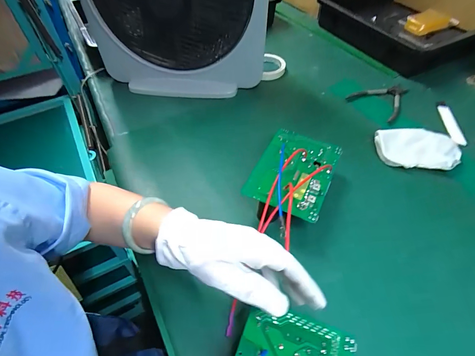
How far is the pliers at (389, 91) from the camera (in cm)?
61.5
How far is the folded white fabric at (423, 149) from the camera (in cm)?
50.2
